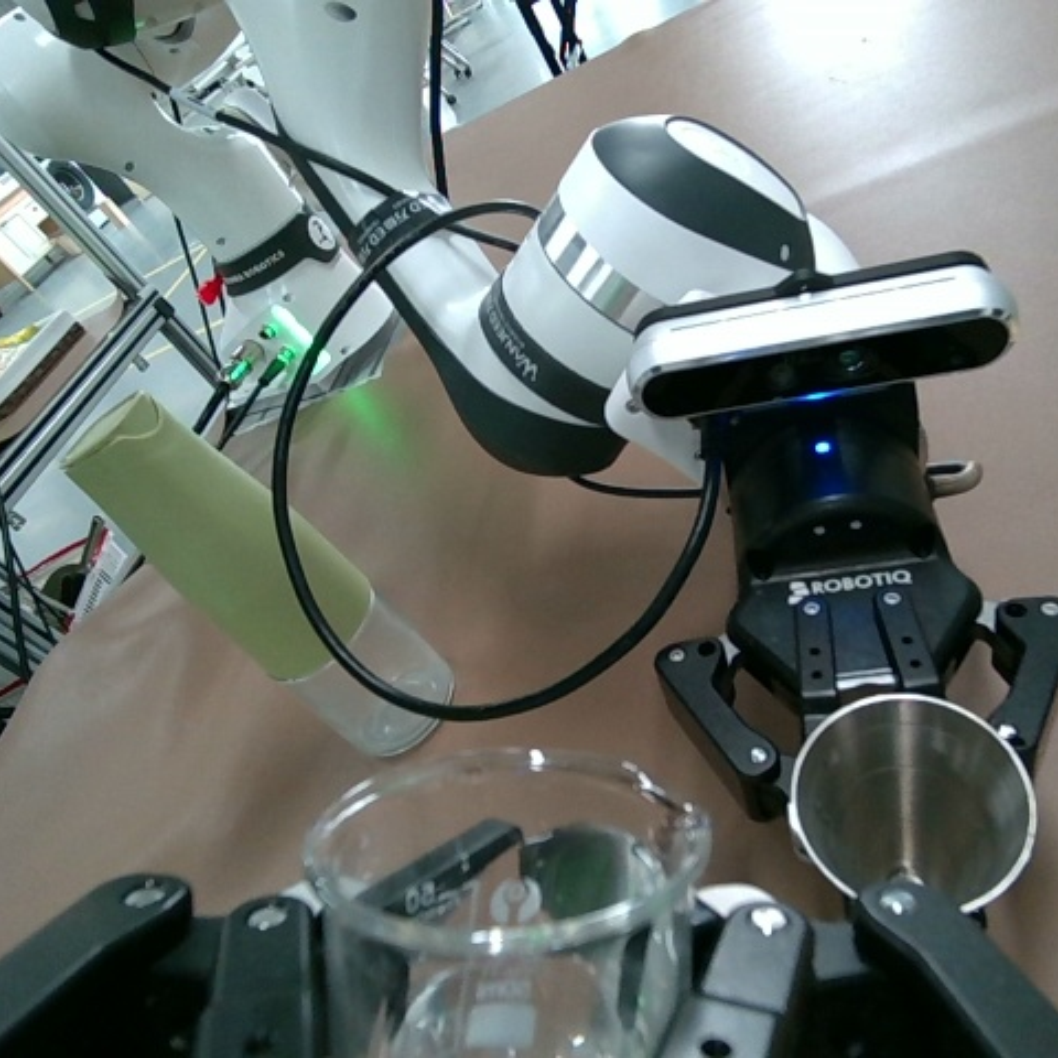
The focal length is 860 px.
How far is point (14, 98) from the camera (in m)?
0.69
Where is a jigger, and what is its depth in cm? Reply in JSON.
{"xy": [911, 792], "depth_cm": 23.6}
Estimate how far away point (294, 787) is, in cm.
51.1
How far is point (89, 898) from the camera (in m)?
0.10
